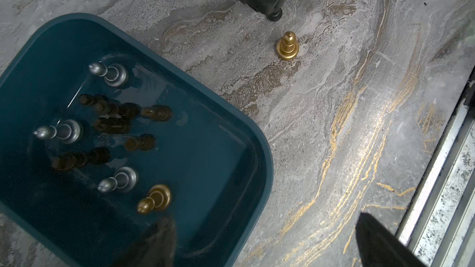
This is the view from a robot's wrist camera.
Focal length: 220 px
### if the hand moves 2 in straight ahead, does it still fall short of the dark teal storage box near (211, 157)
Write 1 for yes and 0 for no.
1

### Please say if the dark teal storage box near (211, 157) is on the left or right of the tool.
Left.

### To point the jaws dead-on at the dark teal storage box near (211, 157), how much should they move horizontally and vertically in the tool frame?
2.4 in left / 2.8 in down.

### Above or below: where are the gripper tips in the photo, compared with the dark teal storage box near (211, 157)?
Below.

